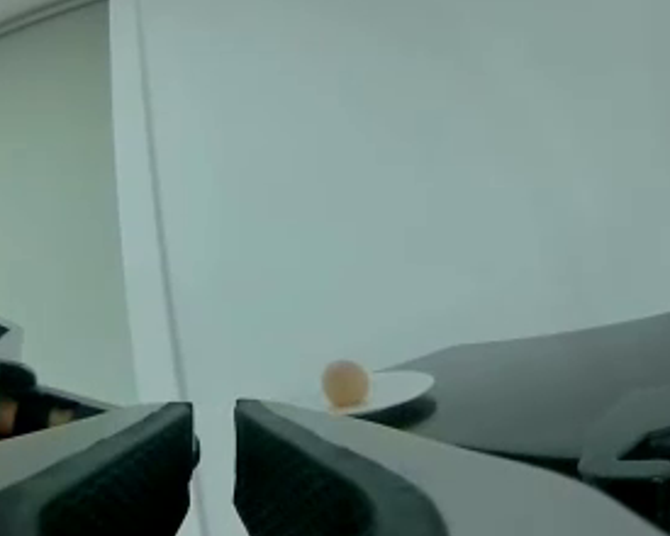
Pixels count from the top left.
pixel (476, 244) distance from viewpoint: 891 millimetres
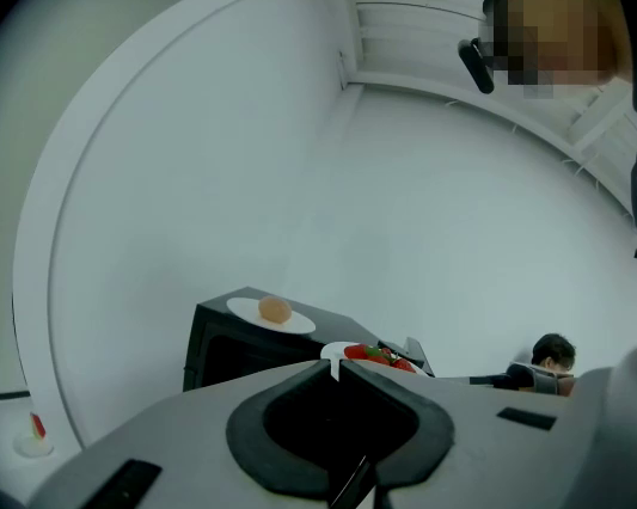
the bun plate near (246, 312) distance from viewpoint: 267 millimetres
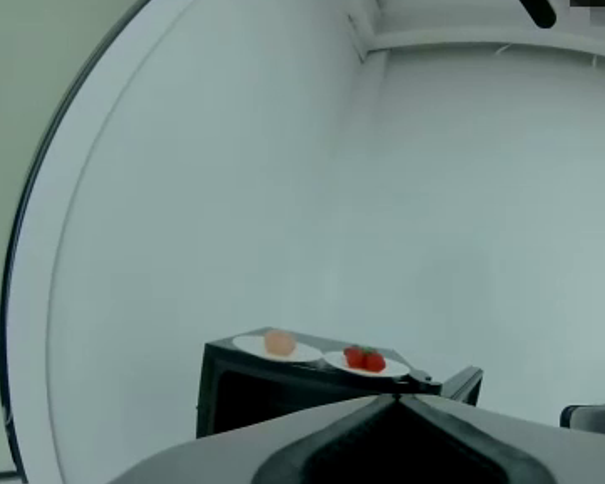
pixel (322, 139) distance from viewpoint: 1243 millimetres
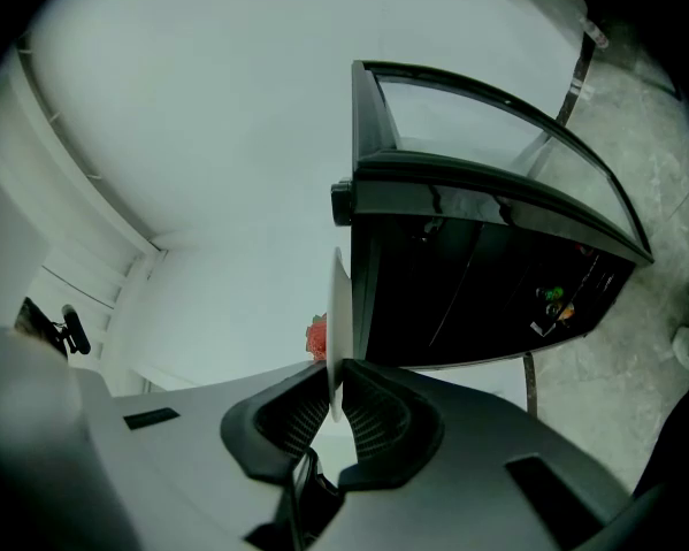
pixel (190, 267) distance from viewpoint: 992 millimetres
